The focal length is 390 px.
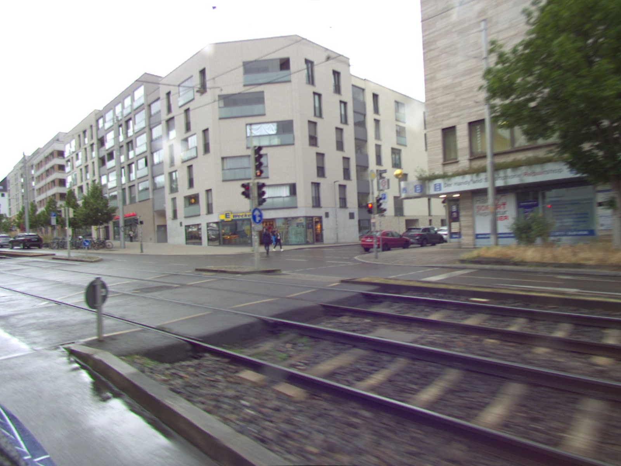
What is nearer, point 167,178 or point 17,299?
point 17,299

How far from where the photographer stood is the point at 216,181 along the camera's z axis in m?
36.7

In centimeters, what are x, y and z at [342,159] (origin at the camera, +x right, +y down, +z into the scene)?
(335, -745, 4005)

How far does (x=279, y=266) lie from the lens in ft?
43.8

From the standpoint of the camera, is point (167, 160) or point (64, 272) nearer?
point (64, 272)

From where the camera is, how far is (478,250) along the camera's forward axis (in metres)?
15.2

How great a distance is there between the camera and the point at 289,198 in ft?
117

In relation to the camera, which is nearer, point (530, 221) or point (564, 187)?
point (530, 221)

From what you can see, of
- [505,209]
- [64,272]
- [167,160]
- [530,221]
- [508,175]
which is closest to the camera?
[64,272]

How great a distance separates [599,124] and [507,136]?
284 inches

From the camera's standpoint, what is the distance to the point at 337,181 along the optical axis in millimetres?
39070

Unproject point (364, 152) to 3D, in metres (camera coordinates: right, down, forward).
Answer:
(5.97, -8.61, 42.53)

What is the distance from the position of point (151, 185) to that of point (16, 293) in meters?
40.6

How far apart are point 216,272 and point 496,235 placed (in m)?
11.9

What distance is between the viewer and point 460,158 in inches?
814

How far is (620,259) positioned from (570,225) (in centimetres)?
624

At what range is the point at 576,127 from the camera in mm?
12283

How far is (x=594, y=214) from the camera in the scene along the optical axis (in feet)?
55.1

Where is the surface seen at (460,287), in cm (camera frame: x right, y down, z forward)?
(318, 112, 813)

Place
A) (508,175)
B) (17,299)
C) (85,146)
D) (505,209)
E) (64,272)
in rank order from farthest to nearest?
(85,146)
(505,209)
(508,175)
(64,272)
(17,299)

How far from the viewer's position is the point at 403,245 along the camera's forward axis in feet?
75.8

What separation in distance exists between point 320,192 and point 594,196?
2366 cm

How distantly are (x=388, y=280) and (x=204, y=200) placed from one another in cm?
3163
